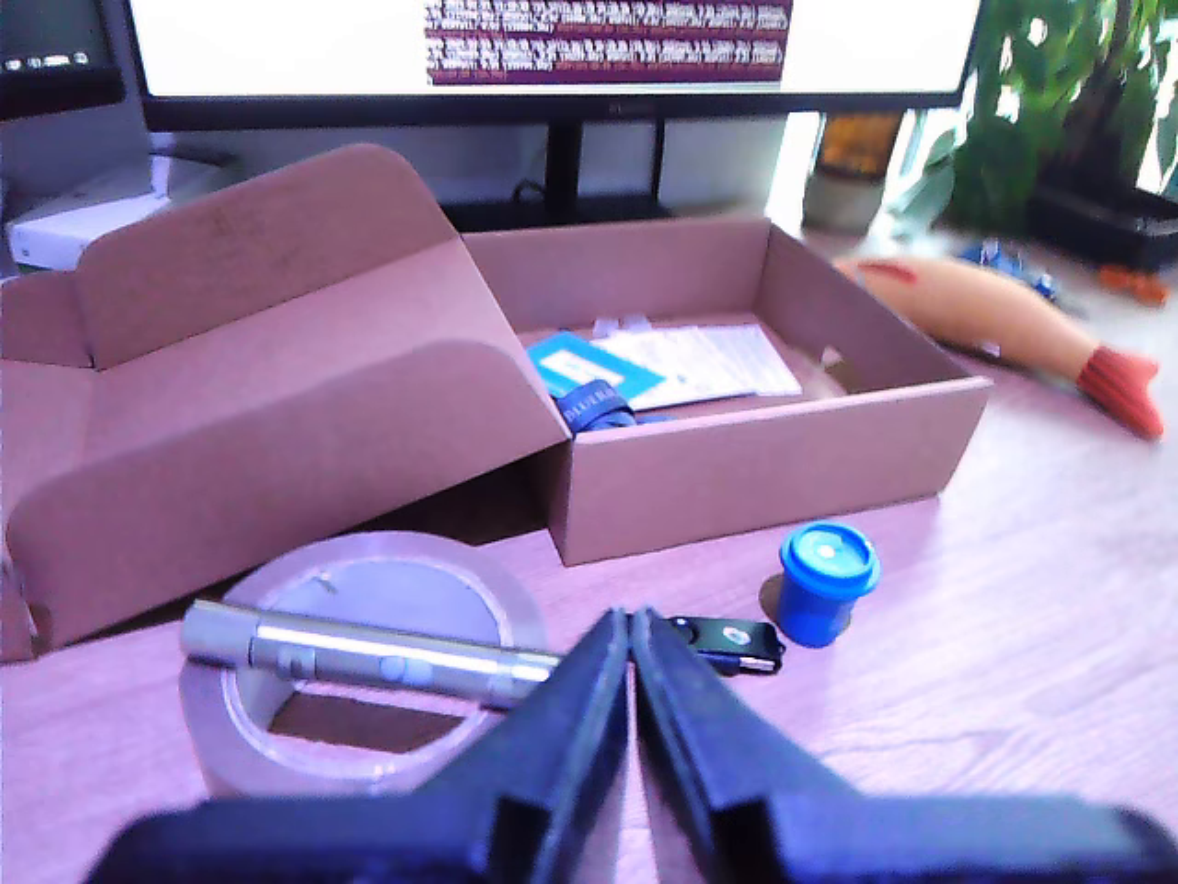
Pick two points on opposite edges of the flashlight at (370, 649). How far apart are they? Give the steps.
Real size: about 1.6 cm
Opposite edges: (365, 685), (374, 627)
Size in the image = sqrt((374 - 365)^2 + (685 - 627)^2) = 59 px
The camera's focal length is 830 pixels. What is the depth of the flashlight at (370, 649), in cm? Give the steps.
Depth = focal length * real size / size in the image = 830 * 1.6 / 59 = 22.5 cm
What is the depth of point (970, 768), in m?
0.297
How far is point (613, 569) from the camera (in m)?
0.360
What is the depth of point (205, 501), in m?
0.282
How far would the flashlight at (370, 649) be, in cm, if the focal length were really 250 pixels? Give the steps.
Depth = focal length * real size / size in the image = 250 * 1.6 / 59 = 6.8 cm
